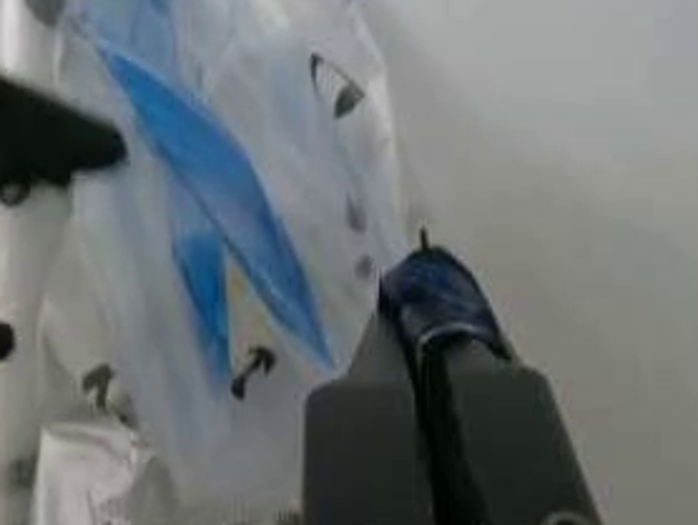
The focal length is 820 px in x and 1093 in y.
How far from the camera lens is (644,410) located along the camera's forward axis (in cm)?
47.9

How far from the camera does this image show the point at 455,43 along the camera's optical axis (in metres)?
0.45

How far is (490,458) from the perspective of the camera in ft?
0.34

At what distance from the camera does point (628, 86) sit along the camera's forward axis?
1.467ft

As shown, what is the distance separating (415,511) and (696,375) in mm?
420

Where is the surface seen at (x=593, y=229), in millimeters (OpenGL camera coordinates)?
(137, 13, -463)

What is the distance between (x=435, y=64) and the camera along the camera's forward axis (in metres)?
0.46

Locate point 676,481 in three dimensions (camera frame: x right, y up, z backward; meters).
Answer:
(0.195, -0.098, -0.484)

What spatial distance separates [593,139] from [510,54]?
0.189 ft

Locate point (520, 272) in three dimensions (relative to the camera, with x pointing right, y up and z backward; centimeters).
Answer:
(9.8, -0.5, -47.2)

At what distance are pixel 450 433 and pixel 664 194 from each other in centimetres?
38.0

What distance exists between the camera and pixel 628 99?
0.45m

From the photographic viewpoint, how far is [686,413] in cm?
47.6

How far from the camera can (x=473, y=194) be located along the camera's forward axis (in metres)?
0.47

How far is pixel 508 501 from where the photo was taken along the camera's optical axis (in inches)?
3.87
